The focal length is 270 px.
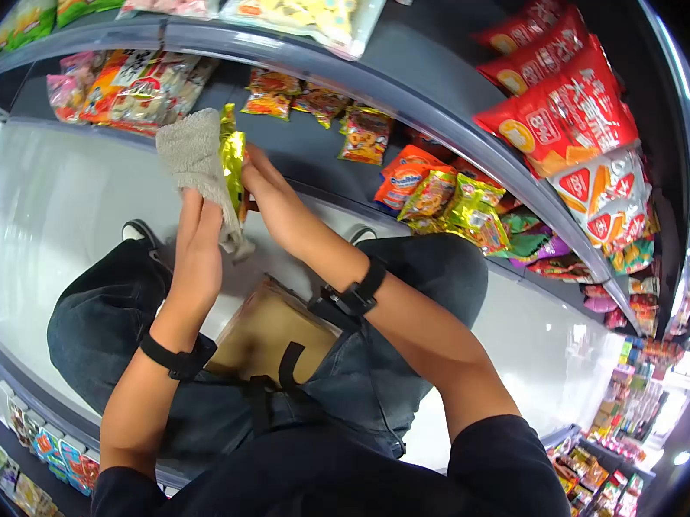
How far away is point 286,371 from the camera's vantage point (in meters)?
0.490

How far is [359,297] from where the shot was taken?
0.921ft

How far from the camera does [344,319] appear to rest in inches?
12.55

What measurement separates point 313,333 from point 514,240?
638 mm

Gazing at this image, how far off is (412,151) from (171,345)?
565 millimetres

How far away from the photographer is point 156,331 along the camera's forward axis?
210mm

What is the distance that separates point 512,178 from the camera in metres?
0.347

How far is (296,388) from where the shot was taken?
45.8 centimetres

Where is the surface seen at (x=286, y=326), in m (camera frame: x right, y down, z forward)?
(-0.113, 0.133, 0.496)

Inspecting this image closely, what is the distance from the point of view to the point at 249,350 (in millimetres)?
478

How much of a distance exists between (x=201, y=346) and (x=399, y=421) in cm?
34.5

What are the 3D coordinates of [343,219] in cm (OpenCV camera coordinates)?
(-0.3, -12.4, 84.3)

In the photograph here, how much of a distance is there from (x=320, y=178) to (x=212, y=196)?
504mm

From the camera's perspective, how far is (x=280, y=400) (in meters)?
0.410

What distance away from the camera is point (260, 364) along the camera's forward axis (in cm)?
48.4

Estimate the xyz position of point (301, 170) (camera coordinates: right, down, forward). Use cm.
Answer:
(-11.3, -23.0, 65.9)
